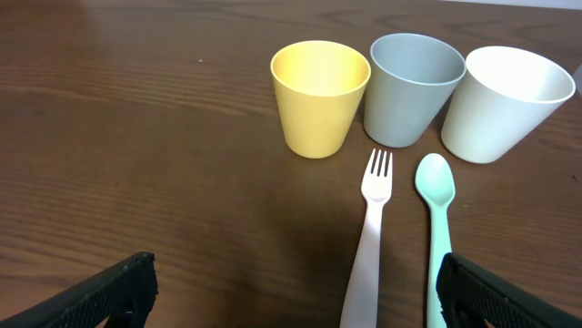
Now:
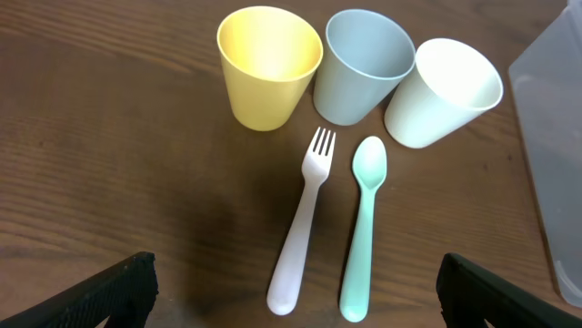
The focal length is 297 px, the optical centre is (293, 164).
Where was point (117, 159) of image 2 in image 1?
[181, 193]
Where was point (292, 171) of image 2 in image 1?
[351, 194]
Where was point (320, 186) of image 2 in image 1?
[383, 206]
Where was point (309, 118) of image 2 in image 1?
[362, 144]
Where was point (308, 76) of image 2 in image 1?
[359, 92]
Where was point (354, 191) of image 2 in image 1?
[422, 211]
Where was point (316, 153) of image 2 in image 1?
[375, 174]
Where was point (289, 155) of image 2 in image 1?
[346, 179]
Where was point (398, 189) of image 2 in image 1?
[473, 207]
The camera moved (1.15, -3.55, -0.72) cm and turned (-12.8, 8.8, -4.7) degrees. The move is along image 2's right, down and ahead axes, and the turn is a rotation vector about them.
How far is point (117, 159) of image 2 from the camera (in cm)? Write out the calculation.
Same point in image 1: (181, 193)
Lens distortion: small
Without the rotation = (181, 193) rotated by (12.8, -8.8, 4.7) degrees = (125, 114)
Shift in y = 114 − 159 = -45 px
Pixels from centre = 114 − 164 = -50 px
Depth = (focal length × move down − pixels from centre × move ahead) / shift = (297 × (-3.55) − (-50) × (-0.72)) / (-45) = (-1054.35 − 36) / (-45) = -1090.35 / (-45) = 24.2 cm
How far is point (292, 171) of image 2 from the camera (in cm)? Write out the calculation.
Same point in image 1: (351, 194)
Lens distortion: small
Without the rotation = (351, 194) rotated by (12.8, -8.8, 4.7) degrees = (305, 130)
Shift in y = 130 − 171 = -41 px
Pixels from centre = 130 − 164 = -34 px
Depth = (focal length × move down − pixels from centre × move ahead) / shift = (297 × (-3.55) − (-34) × (-0.72)) / (-41) = (-1054.35 − 24.48) / (-41) = -1078.83 / (-41) = 26.3 cm
